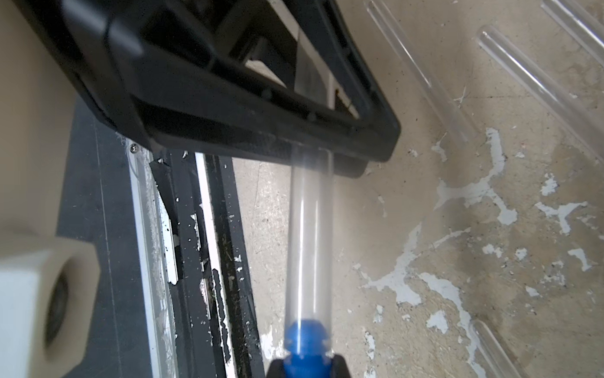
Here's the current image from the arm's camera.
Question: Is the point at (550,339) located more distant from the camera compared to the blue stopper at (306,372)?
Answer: yep

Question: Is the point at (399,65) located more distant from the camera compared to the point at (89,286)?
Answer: yep

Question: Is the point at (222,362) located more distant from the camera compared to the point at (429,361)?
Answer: yep

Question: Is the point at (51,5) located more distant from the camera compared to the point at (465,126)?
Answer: nope

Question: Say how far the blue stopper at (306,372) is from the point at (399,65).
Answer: 247 mm

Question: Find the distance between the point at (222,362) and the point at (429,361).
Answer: 182 mm

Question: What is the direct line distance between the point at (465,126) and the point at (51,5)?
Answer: 255 mm

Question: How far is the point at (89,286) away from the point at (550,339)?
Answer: 280 mm

